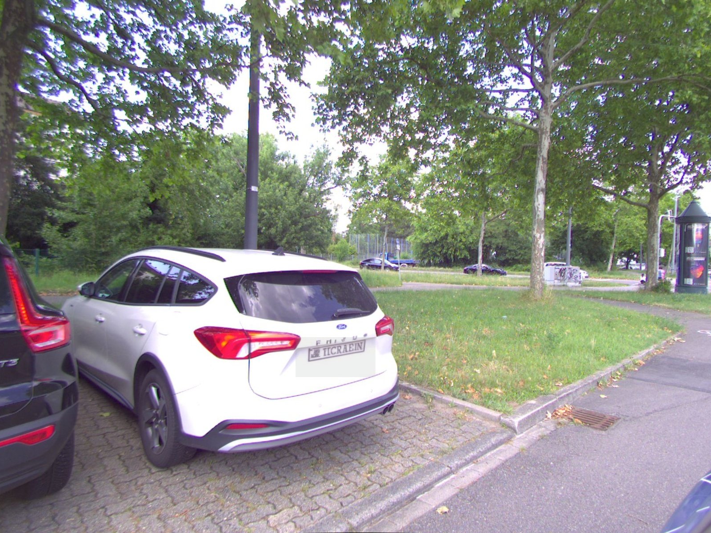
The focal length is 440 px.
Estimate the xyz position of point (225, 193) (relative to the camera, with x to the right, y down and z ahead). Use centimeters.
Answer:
(-810, -435, 2742)

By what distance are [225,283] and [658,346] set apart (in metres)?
7.89

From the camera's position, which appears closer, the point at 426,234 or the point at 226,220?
the point at 226,220

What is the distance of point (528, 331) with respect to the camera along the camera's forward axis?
25.2ft

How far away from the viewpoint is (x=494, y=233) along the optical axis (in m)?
64.2

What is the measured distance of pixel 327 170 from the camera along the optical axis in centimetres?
2654

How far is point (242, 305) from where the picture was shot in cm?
285

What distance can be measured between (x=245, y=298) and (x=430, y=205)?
33.0m

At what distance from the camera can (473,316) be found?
30.8 feet

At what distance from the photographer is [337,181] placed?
27.4 metres

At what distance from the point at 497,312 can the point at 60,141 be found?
12.9 metres

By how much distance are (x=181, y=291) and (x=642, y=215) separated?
213ft

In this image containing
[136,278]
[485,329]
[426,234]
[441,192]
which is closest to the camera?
[136,278]

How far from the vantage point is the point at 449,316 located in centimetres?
934

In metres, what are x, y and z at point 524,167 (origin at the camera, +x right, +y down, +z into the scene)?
(6.56, -3.71, 16.98)

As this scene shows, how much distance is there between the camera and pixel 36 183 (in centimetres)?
2230

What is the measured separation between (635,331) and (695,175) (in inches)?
738

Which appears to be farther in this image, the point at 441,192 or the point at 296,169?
the point at 441,192

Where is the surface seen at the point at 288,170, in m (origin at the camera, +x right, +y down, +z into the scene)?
(-4.18, -5.78, 27.45)

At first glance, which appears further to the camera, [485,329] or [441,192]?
[441,192]

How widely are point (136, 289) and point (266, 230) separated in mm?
21286

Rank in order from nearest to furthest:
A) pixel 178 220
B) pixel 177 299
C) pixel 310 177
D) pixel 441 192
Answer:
pixel 177 299, pixel 178 220, pixel 310 177, pixel 441 192

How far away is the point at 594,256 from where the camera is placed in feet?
234
